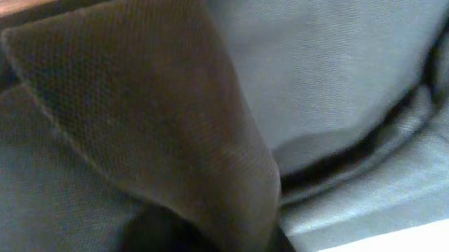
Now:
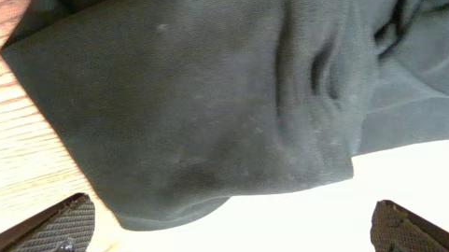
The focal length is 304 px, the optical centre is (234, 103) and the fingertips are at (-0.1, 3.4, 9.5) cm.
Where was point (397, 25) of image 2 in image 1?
[431, 89]
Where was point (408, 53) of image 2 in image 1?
out of view
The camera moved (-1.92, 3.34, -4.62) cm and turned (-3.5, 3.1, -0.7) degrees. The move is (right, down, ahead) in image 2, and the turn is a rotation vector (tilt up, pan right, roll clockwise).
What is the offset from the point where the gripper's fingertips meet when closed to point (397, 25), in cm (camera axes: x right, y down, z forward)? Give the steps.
In image 1: (431, 89)
Lens distortion: small
With the camera's turn undone = (431, 89) rotated by (3.5, -3.1, 0.7) degrees = (409, 73)
Shift in y = 73 - 25 = 48 px
Pixels from centre = 73 - 103 = -30 px
Depth = (focal length · move down - pixels from centre · move ahead) / shift = (304 · 3.34 - (-30) · (-4.62)) / 48 = (1015.36 - 138.6) / 48 = 876.76 / 48 = 18.3 cm
Right of the camera = (x - centre x) · depth / focal length = (397 - 234) · 18.3 / 304 = 9.8 cm
Down from the camera = (y - centre y) · depth / focal length = (25 - 103) · 18.3 / 304 = -4.7 cm
From the fingertips = (right, down, depth) - fingertips = (9.8, -4.7, 18.3) - (-0.1, 3.4, 9.5) = (9.9, -8.1, 8.8) cm
Between the fingers? no
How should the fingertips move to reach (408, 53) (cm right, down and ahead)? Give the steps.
In image 1: out of view, so can't triangulate
Depth ≈ 19.8 cm
Right of the camera = (x - centre x) · depth / focal length = (408 - 234) · 19.8 / 304 = 11.3 cm
Down from the camera = (y - centre y) · depth / focal length = (53 - 103) · 19.8 / 304 = -3.3 cm
From the fingertips = (right, down, depth) - fingertips = (11.3, -3.3, 19.8) - (-0.1, 3.4, 9.5) = (11.4, -6.7, 10.3) cm
Between the fingers? no
